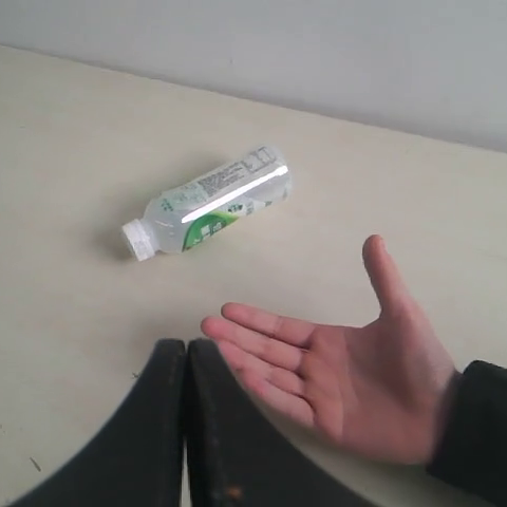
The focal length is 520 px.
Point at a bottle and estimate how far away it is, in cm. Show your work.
Location: (188, 213)
Edge pixels: (128, 244), (285, 166)
Apparent size = sqrt((285 - 128)**2 + (244 - 166)**2) = 175 px
True size ~ 17.1 cm
Depth = focal length * true size / apparent size = 520 * 17.1 / 175 = 50.8 cm
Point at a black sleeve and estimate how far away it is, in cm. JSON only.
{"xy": [479, 453], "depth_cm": 29.9}
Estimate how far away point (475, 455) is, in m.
0.300
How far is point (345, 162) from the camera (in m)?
0.578
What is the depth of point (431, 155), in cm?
56.6
